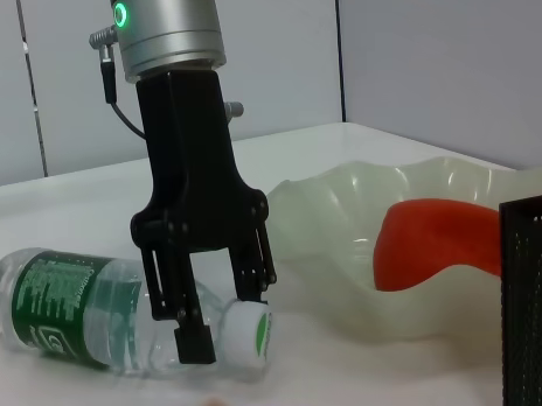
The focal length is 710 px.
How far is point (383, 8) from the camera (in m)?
0.847
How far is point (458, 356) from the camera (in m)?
0.385
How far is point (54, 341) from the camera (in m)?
0.405
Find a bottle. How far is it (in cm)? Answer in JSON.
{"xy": [78, 307], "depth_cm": 39.4}
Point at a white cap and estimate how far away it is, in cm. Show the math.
Pixel: (247, 323)
Edge pixels: (241, 366), (250, 303)
Size in the image = sqrt((250 - 241)^2 + (366 - 303)^2) = 64 px
Real size: about 3.3 cm
Depth = focal length * real size / size in the image = 710 * 3.3 / 64 = 36.6 cm
